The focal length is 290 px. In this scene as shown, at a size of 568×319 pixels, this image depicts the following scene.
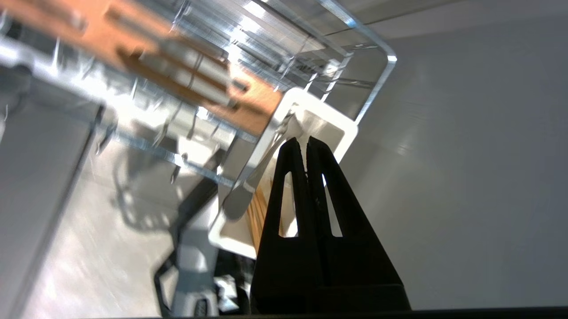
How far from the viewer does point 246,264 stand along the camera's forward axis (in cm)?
74.2

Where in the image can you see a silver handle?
(248, 184)

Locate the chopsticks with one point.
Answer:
[257,217]

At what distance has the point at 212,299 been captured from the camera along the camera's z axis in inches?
26.75

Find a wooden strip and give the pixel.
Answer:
(177, 66)
